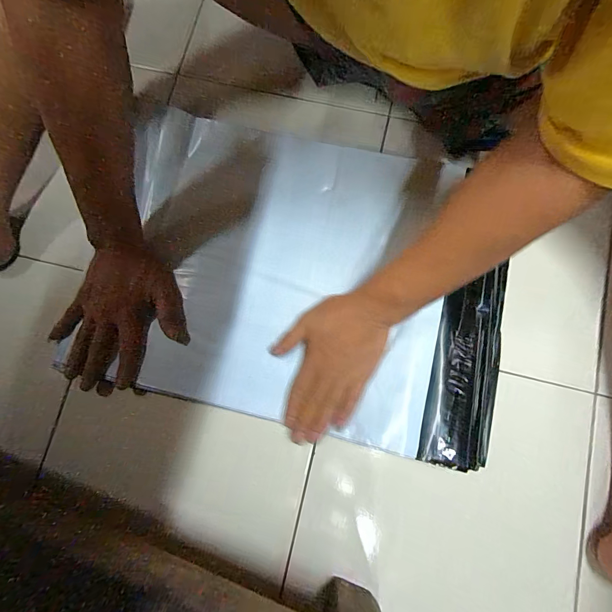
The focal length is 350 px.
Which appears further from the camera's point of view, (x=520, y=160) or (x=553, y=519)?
(x=553, y=519)

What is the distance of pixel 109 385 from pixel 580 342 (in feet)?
1.854

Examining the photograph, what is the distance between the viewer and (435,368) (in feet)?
1.246

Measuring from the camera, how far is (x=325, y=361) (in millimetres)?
376

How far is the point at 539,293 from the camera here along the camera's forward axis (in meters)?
0.481

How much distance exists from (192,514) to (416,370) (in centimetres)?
29.6

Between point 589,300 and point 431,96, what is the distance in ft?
1.048

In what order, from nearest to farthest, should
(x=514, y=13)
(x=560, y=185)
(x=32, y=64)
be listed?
(x=514, y=13) < (x=560, y=185) < (x=32, y=64)

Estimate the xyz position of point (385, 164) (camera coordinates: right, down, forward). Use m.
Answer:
(0.096, -0.172, 0.422)

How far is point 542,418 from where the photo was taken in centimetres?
44.0

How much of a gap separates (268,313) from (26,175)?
337 mm

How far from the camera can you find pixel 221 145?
46.6 cm

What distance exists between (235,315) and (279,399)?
112 mm

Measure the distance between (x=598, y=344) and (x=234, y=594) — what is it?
19.23 inches

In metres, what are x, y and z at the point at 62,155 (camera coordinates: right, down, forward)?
(-0.317, -0.197, 0.454)

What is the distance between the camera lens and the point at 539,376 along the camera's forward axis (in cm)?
45.7

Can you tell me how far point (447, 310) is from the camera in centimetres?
39.1

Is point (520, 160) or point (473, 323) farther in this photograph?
point (473, 323)

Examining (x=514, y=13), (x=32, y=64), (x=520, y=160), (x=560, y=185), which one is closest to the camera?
(x=514, y=13)

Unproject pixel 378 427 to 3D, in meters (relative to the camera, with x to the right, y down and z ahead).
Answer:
(0.078, 0.131, 0.374)

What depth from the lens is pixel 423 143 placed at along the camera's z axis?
44.7 cm

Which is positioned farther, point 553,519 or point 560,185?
point 553,519

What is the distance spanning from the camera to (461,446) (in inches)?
14.14
